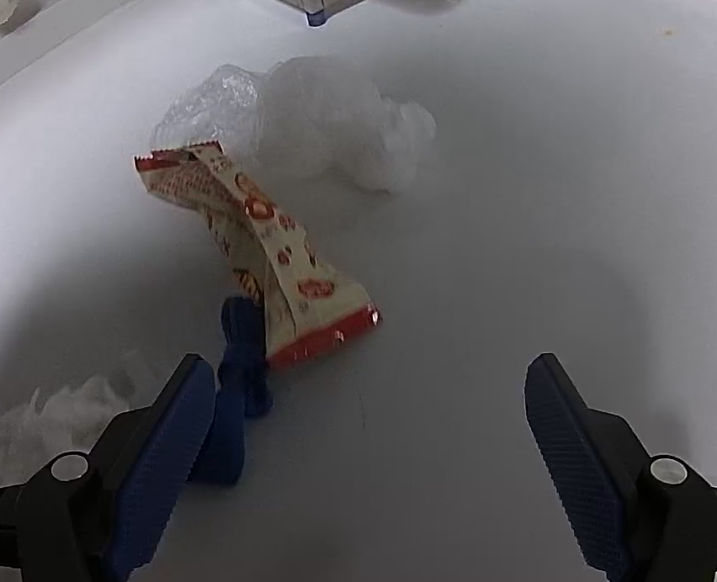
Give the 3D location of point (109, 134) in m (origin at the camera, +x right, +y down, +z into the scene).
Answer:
(-0.154, -0.093, 0.281)

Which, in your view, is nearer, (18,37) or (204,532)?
(204,532)

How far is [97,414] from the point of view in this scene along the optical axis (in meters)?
0.146

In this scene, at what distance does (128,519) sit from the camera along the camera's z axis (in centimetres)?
7.0

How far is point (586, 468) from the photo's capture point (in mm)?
80

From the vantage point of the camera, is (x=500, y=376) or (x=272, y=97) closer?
(x=500, y=376)

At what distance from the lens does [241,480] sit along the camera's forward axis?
0.537 ft

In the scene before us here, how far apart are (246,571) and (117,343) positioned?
0.352ft

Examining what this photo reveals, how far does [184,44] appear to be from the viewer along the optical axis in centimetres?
32.6

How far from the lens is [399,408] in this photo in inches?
6.67

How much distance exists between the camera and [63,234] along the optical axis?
24.1 cm

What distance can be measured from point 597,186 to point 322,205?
0.398 ft

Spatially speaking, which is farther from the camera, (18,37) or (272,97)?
(18,37)

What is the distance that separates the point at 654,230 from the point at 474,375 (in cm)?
9.9

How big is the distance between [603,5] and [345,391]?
0.998 ft

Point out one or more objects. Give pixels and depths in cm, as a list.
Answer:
- wrapper (275, 258): 17.0 cm
- bag (317, 124): 19.1 cm
- blue scrap (237, 401): 16.4 cm
- tissue (48, 414): 14.1 cm

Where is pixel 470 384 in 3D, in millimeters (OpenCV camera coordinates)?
(37, 32, 170)

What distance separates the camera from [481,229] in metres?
0.202
